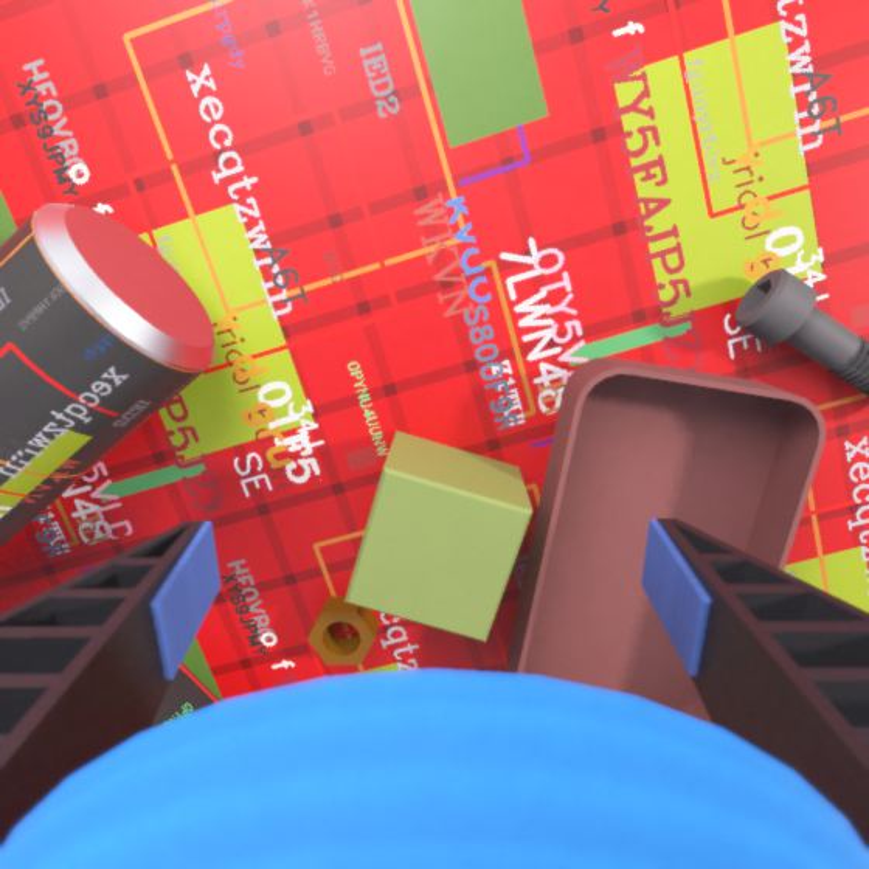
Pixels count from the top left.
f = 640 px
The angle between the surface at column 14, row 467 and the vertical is 49 deg.
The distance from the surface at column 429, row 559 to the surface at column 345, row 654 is 6.4 cm.
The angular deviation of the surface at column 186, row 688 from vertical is 0 deg.
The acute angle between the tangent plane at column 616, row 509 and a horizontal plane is 0 deg.
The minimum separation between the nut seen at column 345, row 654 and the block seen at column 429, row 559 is 1.9 cm.
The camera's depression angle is 76 deg.
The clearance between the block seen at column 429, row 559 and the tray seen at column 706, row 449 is 0.9 cm.
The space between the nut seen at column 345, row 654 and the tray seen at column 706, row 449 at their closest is 4.5 cm.
